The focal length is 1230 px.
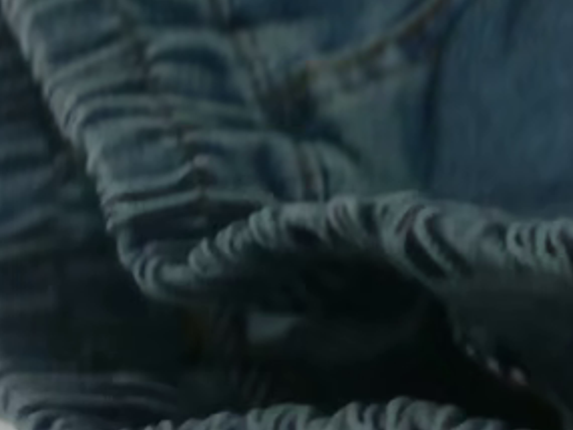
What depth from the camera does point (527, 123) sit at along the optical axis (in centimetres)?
28.3

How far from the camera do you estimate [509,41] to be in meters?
0.285

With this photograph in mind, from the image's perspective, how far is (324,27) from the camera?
280 mm

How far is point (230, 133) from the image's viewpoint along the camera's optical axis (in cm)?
26.2

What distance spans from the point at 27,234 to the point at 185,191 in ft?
0.112

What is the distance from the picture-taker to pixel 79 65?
0.260 m

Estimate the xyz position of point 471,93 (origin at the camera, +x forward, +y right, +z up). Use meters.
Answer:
(0.283, 0.043, 0.028)

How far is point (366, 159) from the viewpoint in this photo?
275mm

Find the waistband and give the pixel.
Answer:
(264, 240)

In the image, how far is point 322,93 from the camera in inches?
10.82

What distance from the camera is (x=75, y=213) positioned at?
0.258 m

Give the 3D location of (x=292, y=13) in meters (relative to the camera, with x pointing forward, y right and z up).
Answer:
(0.280, 0.001, 0.046)

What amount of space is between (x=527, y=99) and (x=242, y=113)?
6.8 centimetres

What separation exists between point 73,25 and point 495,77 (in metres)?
0.097

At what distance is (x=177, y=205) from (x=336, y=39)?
59 millimetres
